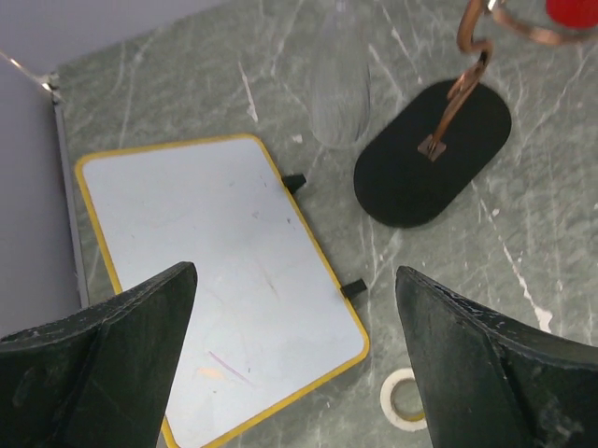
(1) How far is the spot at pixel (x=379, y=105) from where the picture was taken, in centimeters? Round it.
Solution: Its depth is about 48 centimeters.
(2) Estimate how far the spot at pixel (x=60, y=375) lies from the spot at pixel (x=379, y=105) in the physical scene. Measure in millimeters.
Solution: Looks like 482 millimeters.
